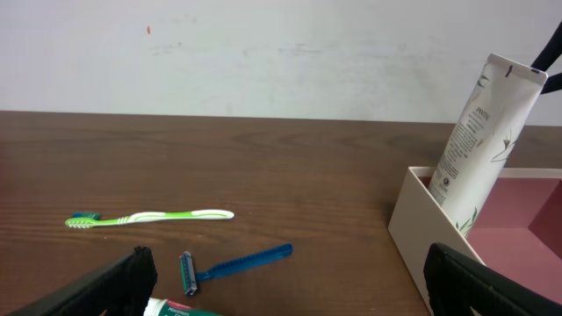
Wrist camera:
Operator: If this photo were mirrored top-to-bottom, would the blue razor @ <242, 263> appear on the left or right of the toothbrush @ <84, 219>?
Robot: right
Operator: Looking through the wrist camera, on which side of the gripper would you find the blue razor @ <242, 263>: left or right?
Robot: left
